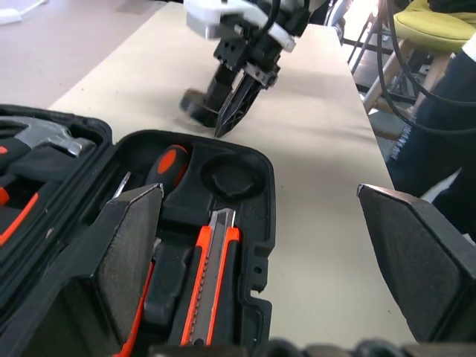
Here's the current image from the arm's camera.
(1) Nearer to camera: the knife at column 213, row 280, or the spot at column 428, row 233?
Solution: spot at column 428, row 233
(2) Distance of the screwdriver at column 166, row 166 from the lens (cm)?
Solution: 24.8
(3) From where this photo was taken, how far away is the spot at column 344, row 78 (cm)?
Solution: 44.4
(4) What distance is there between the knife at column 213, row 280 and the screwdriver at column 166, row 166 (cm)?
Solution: 10.9
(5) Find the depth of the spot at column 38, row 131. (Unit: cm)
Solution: 26.4
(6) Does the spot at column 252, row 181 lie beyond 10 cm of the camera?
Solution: yes
